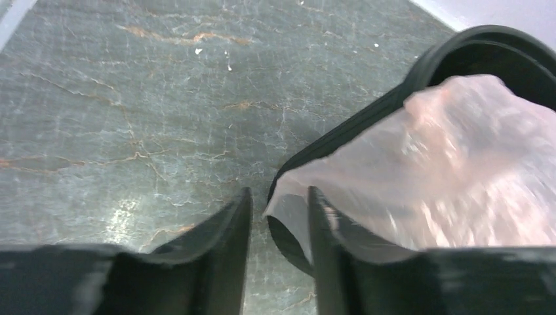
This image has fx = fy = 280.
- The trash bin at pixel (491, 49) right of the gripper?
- Yes.
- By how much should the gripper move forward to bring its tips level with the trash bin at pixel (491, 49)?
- 0.106 m.
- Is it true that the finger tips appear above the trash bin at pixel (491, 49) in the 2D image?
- No.
